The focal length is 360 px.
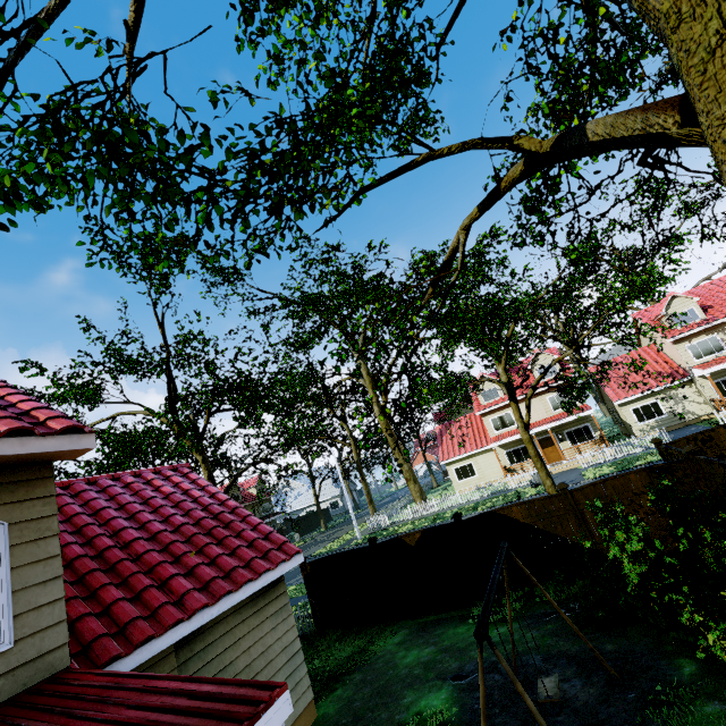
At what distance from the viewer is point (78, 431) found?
5.05 m

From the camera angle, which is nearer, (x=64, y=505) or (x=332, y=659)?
(x=64, y=505)

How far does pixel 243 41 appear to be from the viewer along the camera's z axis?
5.86m

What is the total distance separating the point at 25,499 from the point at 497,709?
8.17 m

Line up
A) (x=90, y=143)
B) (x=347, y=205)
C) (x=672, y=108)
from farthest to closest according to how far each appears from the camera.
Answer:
(x=347, y=205)
(x=90, y=143)
(x=672, y=108)

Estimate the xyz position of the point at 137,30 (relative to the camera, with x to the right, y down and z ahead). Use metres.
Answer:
(-3.81, -5.64, 6.15)

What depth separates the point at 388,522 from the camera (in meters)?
31.6

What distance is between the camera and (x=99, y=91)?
2867mm

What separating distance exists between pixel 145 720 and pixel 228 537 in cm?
589

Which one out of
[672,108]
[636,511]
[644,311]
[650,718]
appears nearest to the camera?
[672,108]

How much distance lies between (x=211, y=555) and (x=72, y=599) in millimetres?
2472

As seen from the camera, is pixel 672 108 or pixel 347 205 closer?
pixel 672 108

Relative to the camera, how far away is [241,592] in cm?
723

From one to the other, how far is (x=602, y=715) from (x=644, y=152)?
766 cm

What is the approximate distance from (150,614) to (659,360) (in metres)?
36.1

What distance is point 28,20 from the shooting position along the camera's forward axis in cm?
515

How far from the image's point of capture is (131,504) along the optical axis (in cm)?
839

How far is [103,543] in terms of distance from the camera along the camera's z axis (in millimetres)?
6949

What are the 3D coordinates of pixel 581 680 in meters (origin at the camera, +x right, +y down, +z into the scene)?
(3.82, 5.55, 6.35)

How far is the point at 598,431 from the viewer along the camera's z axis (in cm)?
2861

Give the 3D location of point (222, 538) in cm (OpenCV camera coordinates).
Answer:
(-324, 405, 838)

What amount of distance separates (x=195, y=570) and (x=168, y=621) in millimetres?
1294

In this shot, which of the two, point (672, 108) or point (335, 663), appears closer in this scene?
point (672, 108)
